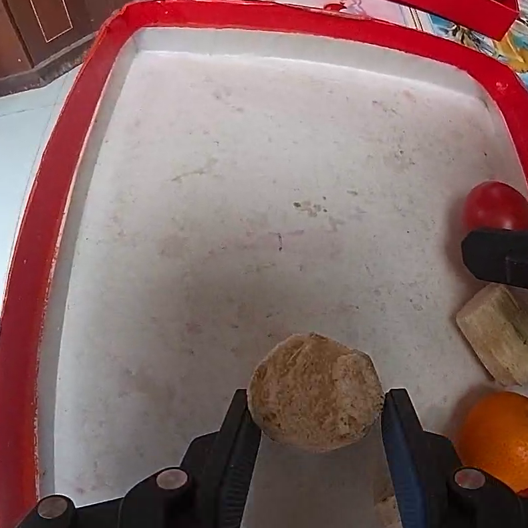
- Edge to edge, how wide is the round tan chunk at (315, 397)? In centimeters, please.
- 3 cm
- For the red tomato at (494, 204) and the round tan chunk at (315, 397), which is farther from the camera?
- the red tomato
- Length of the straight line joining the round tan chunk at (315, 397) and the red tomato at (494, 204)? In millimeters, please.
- 95 mm
